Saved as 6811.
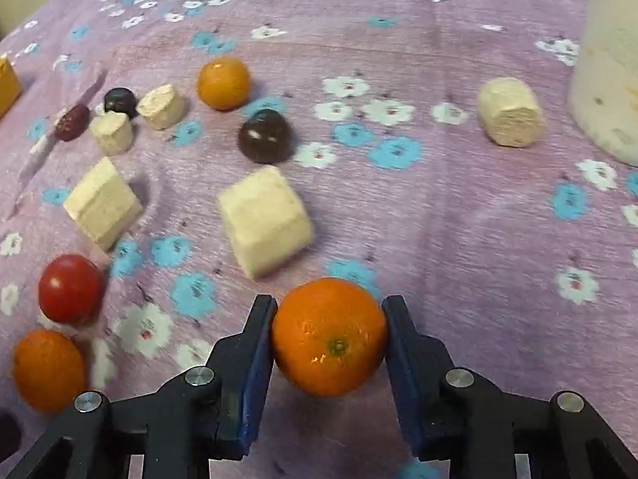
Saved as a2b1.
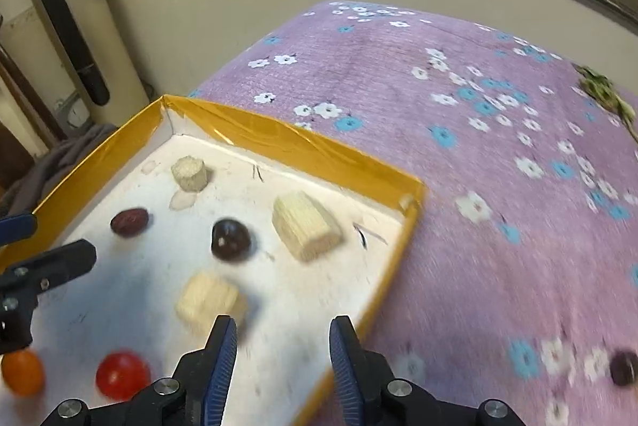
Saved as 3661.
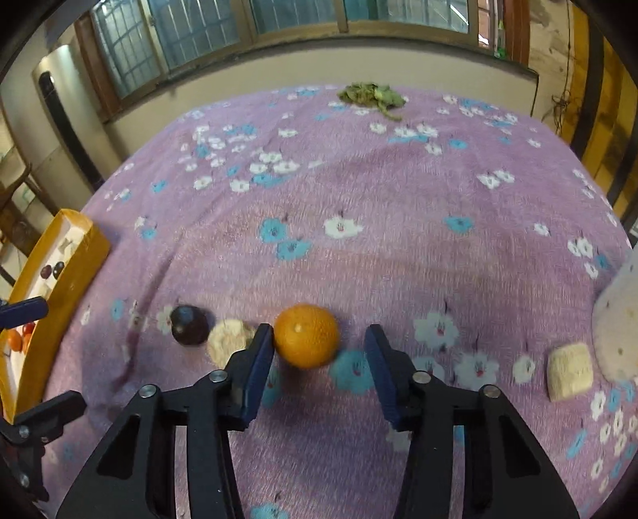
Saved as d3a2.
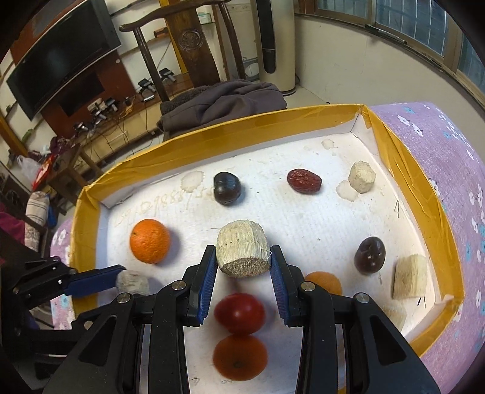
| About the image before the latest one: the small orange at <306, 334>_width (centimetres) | 3 |
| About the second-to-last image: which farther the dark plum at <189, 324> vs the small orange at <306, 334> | dark plum |
